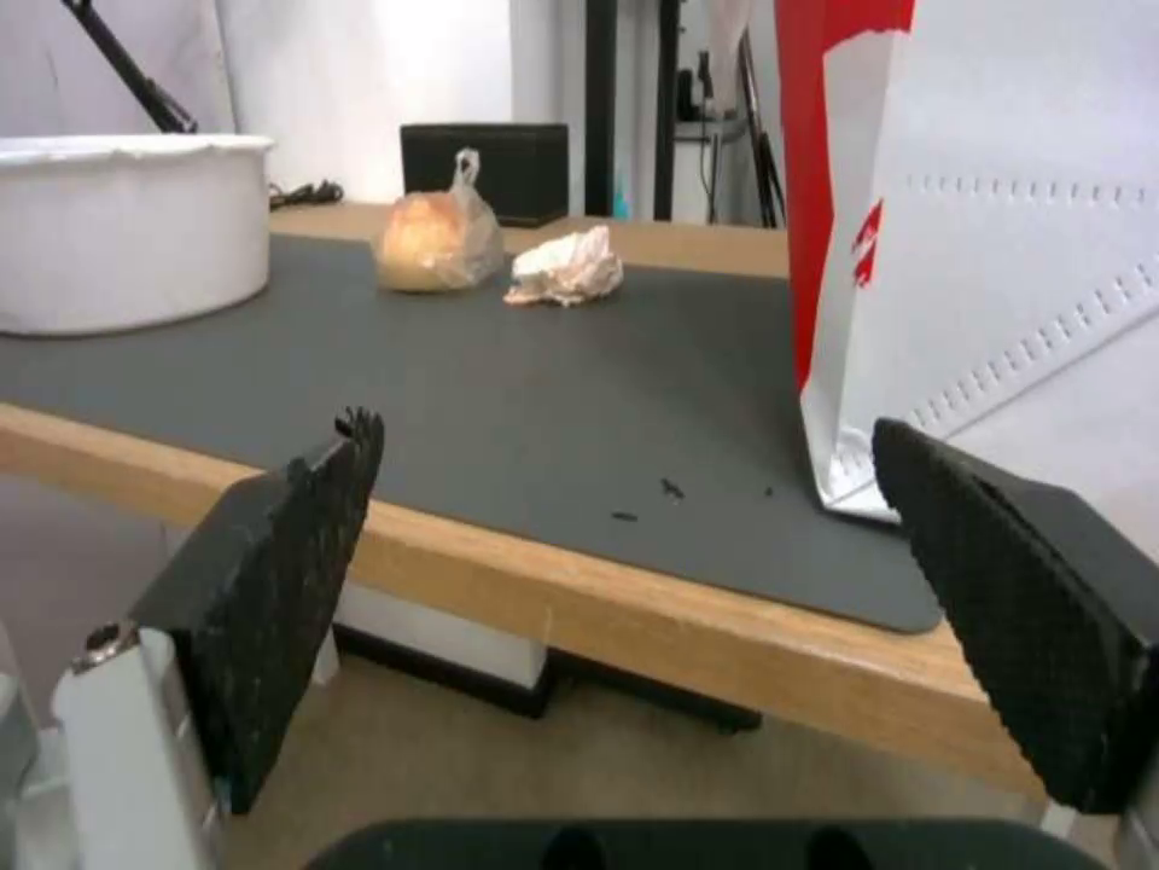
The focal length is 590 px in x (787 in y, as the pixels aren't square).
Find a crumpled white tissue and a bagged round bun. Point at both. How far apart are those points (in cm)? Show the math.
Crumpled white tissue: at (565, 268), depth ≈ 46.5 cm
Bagged round bun: at (434, 239), depth ≈ 48.2 cm
Gap in the image plane ≈ 11.0 cm
Depth gap = 48.2 - 46.5 = 1.7 cm
Total distance = √(gap in the image plane² + depth gap²) = √(11.0² + 1.7²) = 11.1 cm
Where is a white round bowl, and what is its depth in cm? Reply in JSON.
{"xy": [127, 224], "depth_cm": 38.8}
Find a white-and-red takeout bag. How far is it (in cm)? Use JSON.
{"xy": [1002, 243], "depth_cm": 18.7}
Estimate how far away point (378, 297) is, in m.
0.477
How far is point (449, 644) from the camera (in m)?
1.244
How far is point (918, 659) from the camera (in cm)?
17.9
